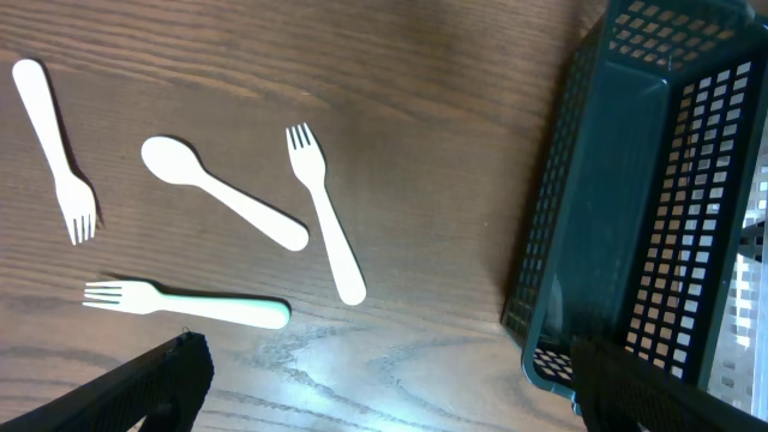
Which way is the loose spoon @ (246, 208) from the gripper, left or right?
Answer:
left
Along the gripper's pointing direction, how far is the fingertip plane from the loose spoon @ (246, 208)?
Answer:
226 mm
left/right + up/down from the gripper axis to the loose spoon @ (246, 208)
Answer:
118 mm left and 66 mm down
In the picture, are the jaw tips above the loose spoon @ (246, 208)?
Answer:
no
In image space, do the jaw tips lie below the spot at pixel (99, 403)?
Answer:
no
